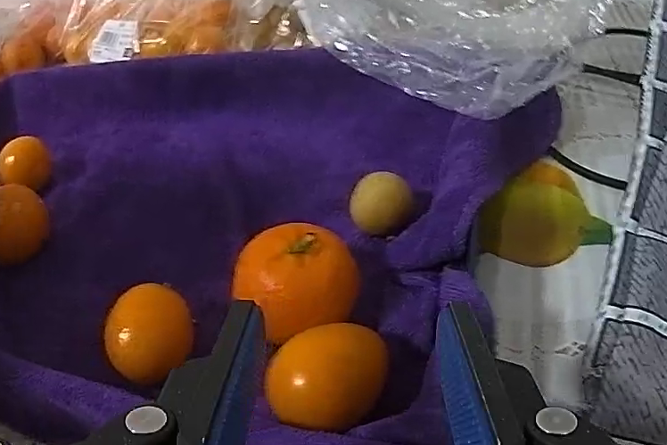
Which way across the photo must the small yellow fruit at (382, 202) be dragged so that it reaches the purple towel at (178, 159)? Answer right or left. left
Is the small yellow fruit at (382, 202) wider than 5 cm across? no
